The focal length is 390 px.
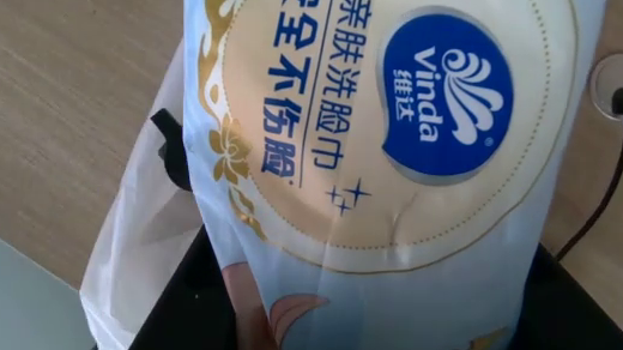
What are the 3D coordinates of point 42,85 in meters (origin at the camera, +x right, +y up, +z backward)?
(-0.222, 0.074, -0.326)

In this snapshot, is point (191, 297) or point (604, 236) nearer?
point (191, 297)

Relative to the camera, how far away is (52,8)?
33.3cm

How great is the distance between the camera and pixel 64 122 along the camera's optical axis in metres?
0.32

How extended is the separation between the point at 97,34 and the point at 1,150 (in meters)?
0.12

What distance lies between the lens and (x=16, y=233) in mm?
313

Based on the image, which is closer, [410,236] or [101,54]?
[410,236]

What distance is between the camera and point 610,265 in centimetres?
33.9

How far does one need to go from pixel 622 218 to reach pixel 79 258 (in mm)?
469

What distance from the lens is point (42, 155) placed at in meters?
0.32

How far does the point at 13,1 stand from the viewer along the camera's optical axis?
0.33 meters

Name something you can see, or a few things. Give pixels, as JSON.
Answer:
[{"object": "tissue pack", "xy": [388, 152]}]

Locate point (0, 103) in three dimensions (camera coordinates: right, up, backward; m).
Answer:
(-0.254, 0.058, -0.323)

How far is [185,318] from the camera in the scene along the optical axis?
0.08 metres

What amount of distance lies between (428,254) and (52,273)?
33.9 centimetres

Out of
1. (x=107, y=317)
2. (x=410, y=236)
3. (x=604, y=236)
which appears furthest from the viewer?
(x=604, y=236)

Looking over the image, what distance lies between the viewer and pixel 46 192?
317 millimetres

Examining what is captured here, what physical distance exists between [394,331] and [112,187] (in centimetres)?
30.6
